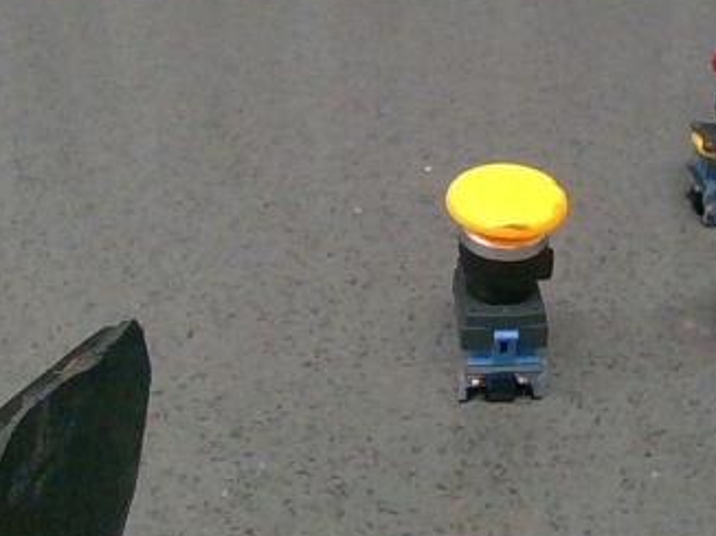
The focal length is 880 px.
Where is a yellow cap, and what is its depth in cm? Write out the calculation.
Position in the image: (499, 201)
Edges: (451, 184), (562, 221)
Span in the image = sqrt((562 - 451)**2 + (221 - 184)**2) = 117 px
Physical span ~ 3.7 cm
Depth = focal length * physical span / span in the image = 880 * 3.7 / 117 = 27.8 cm
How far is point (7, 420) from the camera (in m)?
0.077
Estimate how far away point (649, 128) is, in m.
0.472
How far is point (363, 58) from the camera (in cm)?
55.6
